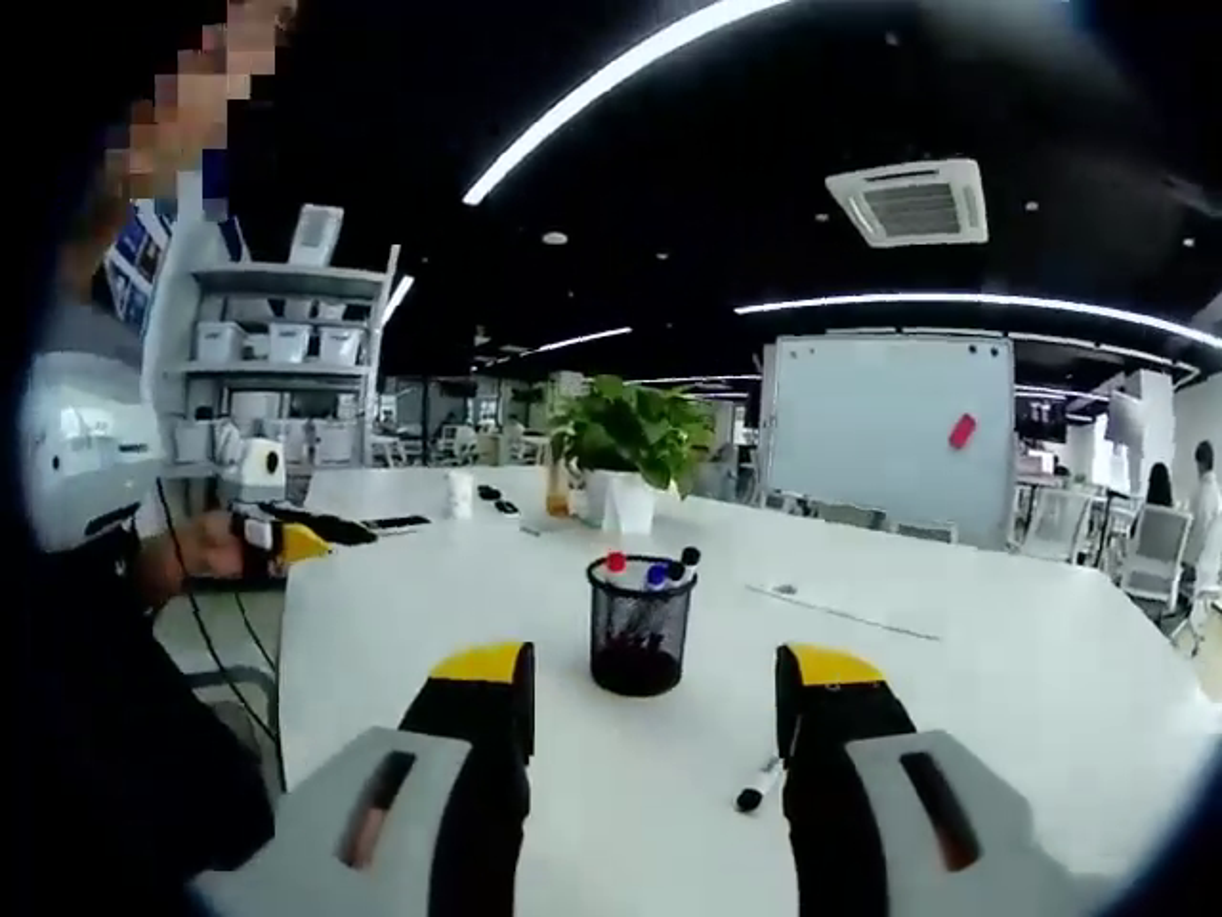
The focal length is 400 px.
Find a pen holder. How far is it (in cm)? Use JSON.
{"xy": [638, 625], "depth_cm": 28.4}
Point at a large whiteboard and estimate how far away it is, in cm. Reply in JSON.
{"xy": [871, 405], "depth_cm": 118.0}
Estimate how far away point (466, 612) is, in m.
0.408
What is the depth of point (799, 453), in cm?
138.6
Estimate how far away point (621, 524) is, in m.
0.827
